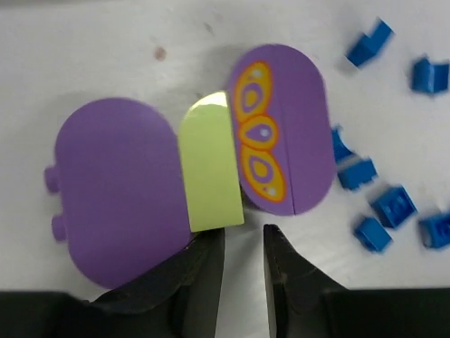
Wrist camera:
Operator: If a horizontal line swept down the image from its top edge, which would it touch first, the blue brick near 393,207 or the yellow-green block near 206,138?
A) the blue brick
B) the yellow-green block
Robot: B
Operator: If the photo were rotated 90 degrees counterclockwise, would the yellow-green block near 206,138 appear above or below the blue brick near 393,207?
A) below
B) above
Robot: A
Operator: Would pulling the blue brick near 393,207 toward the yellow-green block near 206,138 mean dragging it to the left in the image?
A) no
B) yes
Robot: B
Operator: Viewed upside down, would the yellow-green block near 206,138 look higher in the photo than the blue brick near 393,207?
A) yes
B) no
Robot: B
